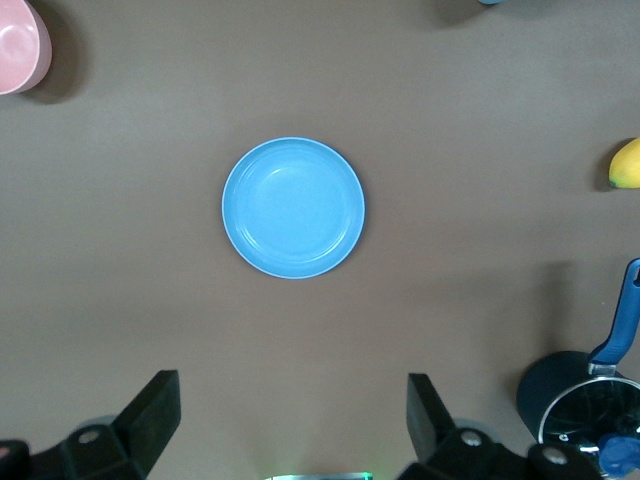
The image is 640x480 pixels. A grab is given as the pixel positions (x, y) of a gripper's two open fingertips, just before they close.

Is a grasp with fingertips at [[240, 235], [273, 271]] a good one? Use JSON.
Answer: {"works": false, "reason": "too_narrow"}

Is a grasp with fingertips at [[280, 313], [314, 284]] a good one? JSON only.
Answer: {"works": false, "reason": "misses"}

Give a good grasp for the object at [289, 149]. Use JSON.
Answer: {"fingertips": [[291, 246], [291, 286]]}

